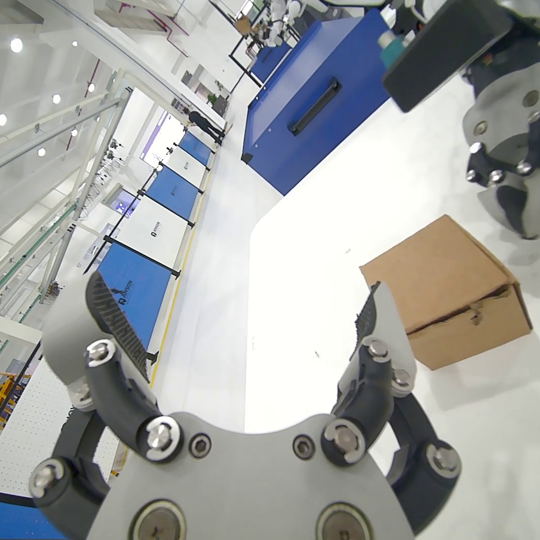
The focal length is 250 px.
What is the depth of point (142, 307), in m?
3.189
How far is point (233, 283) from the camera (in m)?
2.274
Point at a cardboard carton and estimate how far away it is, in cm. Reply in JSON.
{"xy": [460, 304], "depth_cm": 15.3}
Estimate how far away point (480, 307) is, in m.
0.152
